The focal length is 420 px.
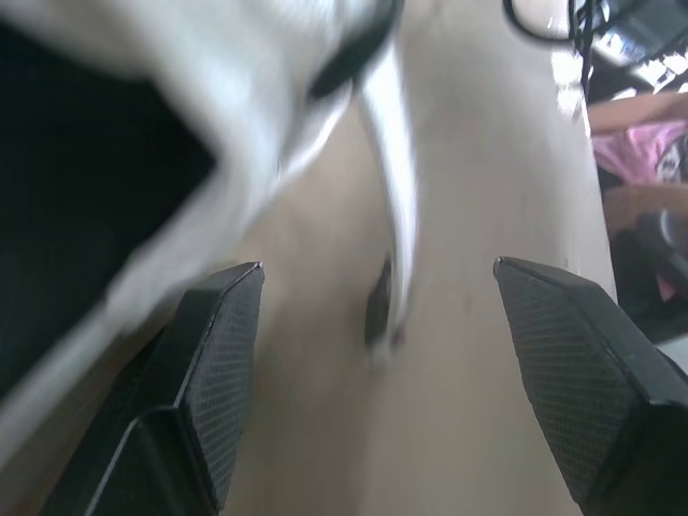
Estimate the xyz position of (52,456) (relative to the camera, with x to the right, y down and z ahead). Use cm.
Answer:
(-4.6, 3.1, 6.5)

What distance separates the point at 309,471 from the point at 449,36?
0.771 ft

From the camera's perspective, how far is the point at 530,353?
0.088 meters

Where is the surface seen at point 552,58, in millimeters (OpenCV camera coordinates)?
(144, -139, 294)

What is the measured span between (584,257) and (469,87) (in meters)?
0.100

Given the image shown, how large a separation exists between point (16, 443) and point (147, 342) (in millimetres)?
23

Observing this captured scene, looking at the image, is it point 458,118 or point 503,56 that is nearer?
point 458,118

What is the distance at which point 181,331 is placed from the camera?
0.067m

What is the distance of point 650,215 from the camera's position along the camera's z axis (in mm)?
528

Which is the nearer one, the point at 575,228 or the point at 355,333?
the point at 355,333

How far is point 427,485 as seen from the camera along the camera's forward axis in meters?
0.091

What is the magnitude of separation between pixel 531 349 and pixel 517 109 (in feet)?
0.586

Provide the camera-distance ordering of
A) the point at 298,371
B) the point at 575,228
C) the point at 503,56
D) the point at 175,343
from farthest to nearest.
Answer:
1. the point at 503,56
2. the point at 575,228
3. the point at 298,371
4. the point at 175,343

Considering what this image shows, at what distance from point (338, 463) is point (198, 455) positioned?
0.034 m

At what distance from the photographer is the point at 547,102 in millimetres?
253

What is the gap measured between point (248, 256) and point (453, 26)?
214mm

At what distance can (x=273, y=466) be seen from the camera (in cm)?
7.8

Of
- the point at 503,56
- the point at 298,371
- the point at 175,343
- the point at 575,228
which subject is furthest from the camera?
the point at 503,56

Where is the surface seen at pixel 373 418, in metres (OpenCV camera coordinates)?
(0.006, 0.037, 0.095)

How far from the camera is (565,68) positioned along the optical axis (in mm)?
295

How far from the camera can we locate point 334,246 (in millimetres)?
117

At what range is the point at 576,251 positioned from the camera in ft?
0.584

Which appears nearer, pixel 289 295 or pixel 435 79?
pixel 289 295
